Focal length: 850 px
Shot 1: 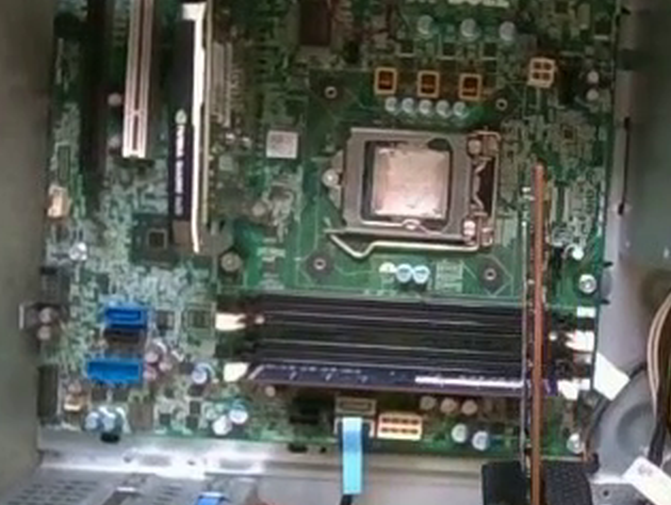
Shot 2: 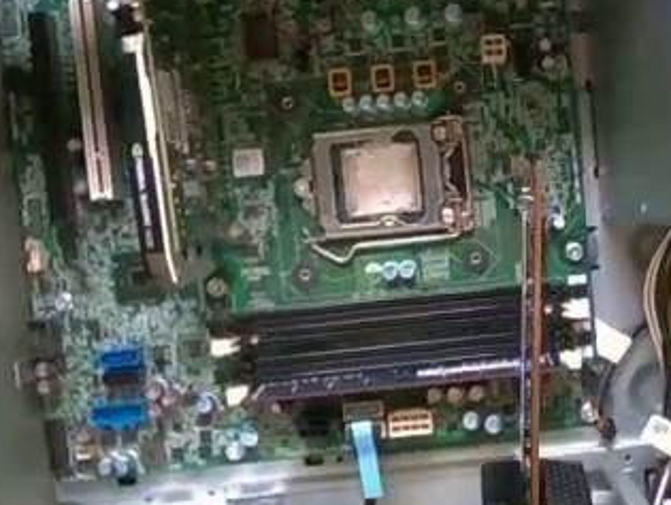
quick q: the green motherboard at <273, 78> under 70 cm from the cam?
yes

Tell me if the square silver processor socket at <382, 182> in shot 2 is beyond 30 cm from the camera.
yes

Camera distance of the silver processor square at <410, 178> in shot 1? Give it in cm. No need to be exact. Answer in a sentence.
The distance between the lens and the silver processor square at <410, 178> in shot 1 is 36 cm.

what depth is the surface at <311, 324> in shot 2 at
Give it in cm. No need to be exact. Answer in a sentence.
The distance from the camera to the surface at <311, 324> in shot 2 is 37 cm.

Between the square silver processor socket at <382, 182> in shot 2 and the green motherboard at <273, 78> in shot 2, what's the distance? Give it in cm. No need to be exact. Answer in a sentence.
The segment joining the square silver processor socket at <382, 182> in shot 2 and the green motherboard at <273, 78> in shot 2 has a length of 7 cm.

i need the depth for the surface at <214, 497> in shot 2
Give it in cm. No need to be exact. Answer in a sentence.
The surface at <214, 497> in shot 2 lies at roughly 40 cm from the camera.

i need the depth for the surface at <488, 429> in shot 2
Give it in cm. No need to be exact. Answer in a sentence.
The depth of the surface at <488, 429> in shot 2 is 36 cm.

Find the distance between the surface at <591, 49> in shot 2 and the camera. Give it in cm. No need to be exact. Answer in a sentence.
The scene depth at the surface at <591, 49> in shot 2 is 36 cm.

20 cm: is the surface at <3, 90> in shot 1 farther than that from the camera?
yes

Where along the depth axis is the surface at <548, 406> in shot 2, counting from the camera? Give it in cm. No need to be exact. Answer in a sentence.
From where the picture was taken, the surface at <548, 406> in shot 2 is about 37 cm away.

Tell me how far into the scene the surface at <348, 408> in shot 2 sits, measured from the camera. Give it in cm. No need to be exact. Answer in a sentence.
The distance from the camera to the surface at <348, 408> in shot 2 comes out to 37 cm.

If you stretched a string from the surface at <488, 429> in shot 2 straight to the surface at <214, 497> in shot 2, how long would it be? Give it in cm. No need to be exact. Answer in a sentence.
The segment joining the surface at <488, 429> in shot 2 and the surface at <214, 497> in shot 2 has a length of 13 cm.

